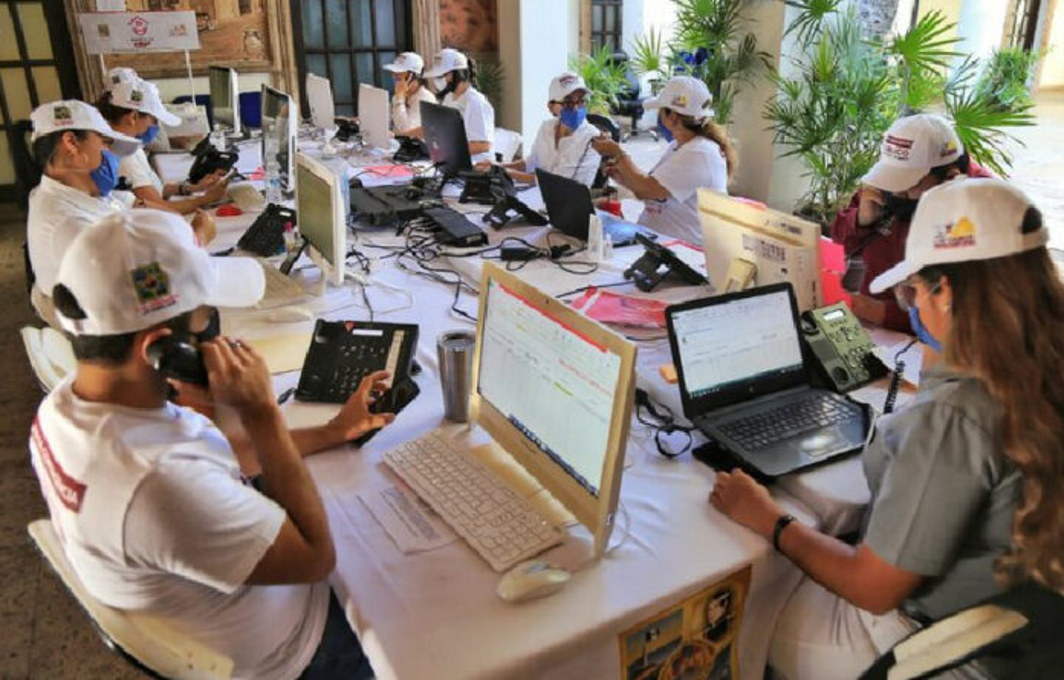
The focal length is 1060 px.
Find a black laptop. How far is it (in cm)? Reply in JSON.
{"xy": [759, 382], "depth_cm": 199.0}
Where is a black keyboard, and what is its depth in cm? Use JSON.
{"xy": [789, 420], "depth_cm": 194.2}
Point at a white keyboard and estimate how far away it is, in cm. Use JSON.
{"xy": [473, 500], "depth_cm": 173.1}
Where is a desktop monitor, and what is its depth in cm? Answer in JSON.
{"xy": [555, 395], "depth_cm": 165.4}
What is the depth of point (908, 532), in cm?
148.3
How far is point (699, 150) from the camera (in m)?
3.30
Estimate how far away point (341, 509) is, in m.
1.75
